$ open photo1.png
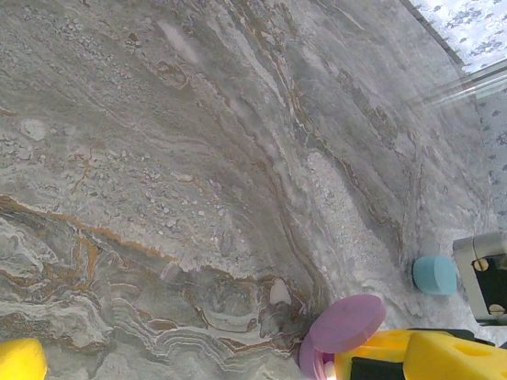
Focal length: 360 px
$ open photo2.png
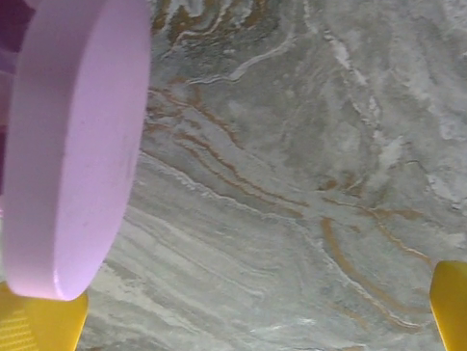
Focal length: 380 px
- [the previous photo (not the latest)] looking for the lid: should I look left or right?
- Right.
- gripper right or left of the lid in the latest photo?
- Right.
